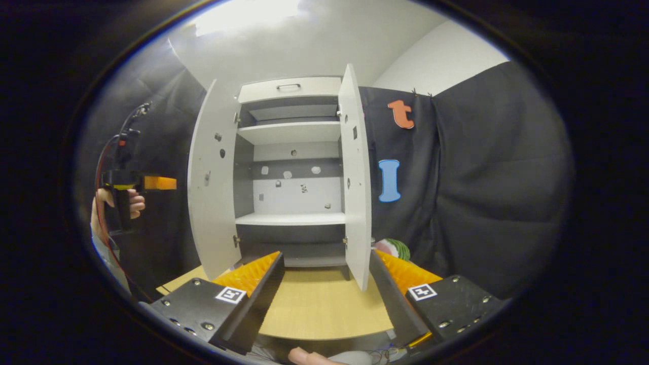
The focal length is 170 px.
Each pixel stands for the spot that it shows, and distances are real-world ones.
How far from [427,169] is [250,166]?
45.29 inches

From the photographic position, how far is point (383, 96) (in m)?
1.031

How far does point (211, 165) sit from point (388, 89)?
4.404ft

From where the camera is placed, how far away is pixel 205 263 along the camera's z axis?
358 mm

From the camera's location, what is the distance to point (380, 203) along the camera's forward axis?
1042 mm

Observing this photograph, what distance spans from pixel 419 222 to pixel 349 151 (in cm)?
92.3

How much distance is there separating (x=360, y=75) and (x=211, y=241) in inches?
112.63

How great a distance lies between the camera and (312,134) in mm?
774

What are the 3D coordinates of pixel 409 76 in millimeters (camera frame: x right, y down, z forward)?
(967, -1439, 1270)

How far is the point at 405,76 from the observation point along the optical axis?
53.13 inches

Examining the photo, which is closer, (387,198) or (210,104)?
(210,104)

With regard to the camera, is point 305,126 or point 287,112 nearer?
point 305,126

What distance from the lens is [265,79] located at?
617mm

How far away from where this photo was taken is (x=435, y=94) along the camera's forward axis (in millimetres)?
985

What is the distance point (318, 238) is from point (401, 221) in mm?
598

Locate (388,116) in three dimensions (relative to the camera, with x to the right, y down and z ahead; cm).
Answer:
(45.5, -57.7, 102.0)

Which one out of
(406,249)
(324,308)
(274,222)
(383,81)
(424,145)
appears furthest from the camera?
(383,81)

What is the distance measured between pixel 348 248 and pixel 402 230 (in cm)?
67.3

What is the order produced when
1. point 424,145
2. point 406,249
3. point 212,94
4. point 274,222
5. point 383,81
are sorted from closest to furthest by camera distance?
1. point 212,94
2. point 274,222
3. point 406,249
4. point 424,145
5. point 383,81

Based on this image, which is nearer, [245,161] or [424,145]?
[245,161]

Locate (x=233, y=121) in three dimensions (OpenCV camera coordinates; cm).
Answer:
(-40.6, -32.2, 58.2)

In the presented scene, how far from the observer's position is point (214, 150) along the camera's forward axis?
473mm

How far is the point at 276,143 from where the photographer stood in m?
0.906
